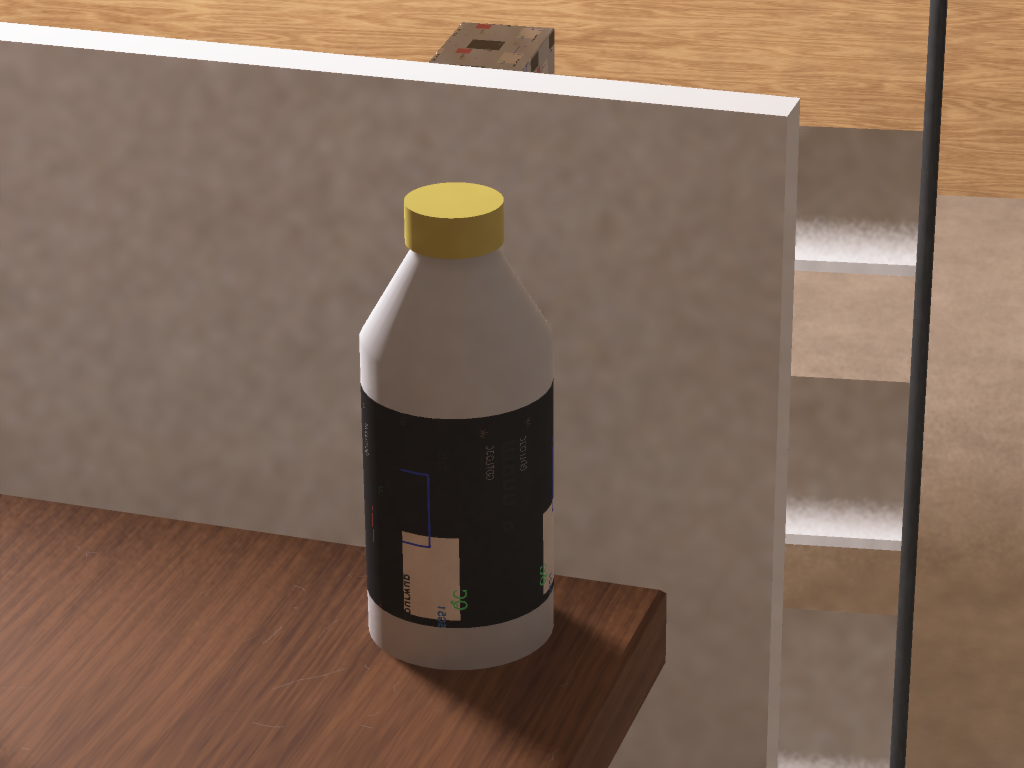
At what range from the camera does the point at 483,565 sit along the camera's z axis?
2.949 feet

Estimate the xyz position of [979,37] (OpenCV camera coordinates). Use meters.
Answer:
(0.547, -0.405, 3.431)

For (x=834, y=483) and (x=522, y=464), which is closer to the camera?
(x=522, y=464)

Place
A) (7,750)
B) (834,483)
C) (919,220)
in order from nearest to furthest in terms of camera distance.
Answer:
(7,750), (919,220), (834,483)

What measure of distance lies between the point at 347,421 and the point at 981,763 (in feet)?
4.455

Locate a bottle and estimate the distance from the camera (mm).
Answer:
[458, 444], 881 mm

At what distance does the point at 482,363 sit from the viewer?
873 millimetres

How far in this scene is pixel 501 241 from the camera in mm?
880

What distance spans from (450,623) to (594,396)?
186 mm

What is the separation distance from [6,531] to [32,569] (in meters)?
0.030

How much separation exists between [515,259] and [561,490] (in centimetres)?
9.2

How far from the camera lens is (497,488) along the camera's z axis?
0.890 meters

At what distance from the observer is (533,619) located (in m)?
0.918

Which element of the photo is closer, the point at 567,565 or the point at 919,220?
the point at 567,565

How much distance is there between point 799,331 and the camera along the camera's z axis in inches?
124.07

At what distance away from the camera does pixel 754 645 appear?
1.093 metres

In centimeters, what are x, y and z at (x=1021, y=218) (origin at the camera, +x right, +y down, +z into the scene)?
(59.8, -19.4, 344.7)

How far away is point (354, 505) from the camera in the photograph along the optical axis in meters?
1.123
